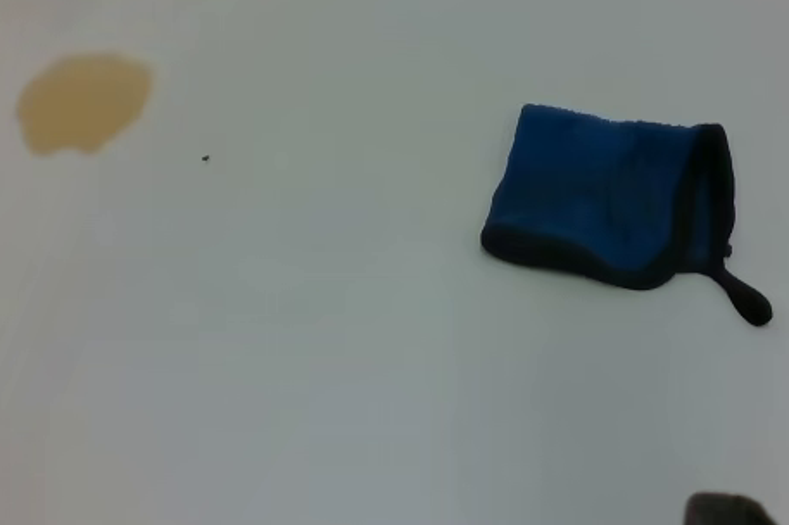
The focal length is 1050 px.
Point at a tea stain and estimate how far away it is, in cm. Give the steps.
Pixel: (82, 101)
Edges: (17, 106), (145, 101)
Span in pixels = √((145 − 17)² + (106 − 101)²) = 128 px
Actual span ≈ 7.4 cm
Distance = focal length × actual span ÷ span in pixels = 1050 × 7.4 ÷ 128 = 60.7 cm
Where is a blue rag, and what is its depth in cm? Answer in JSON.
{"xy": [608, 194], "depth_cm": 57.6}
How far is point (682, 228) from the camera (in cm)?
56.1
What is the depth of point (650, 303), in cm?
54.8
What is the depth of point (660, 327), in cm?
54.0
